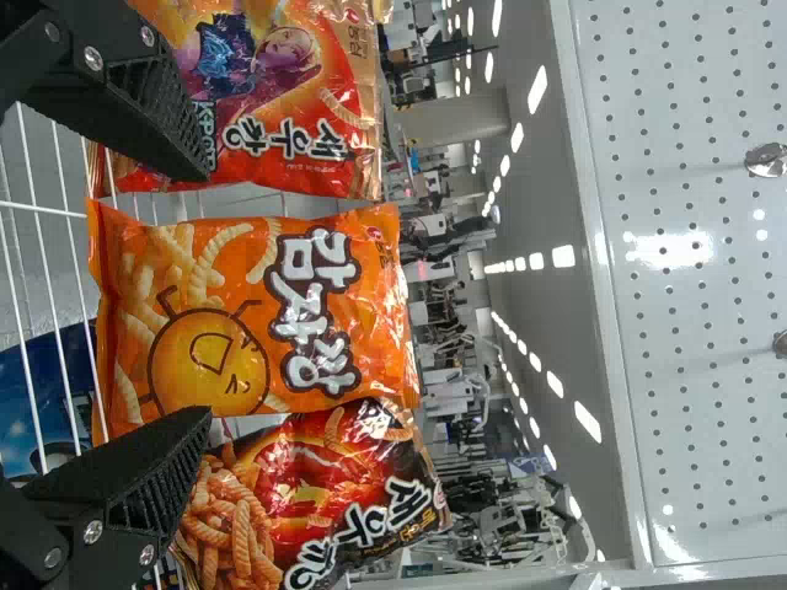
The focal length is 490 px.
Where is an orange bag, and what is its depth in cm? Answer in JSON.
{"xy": [263, 314], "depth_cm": 33.5}
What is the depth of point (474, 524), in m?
3.117
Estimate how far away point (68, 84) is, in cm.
11.1
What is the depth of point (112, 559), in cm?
9.6
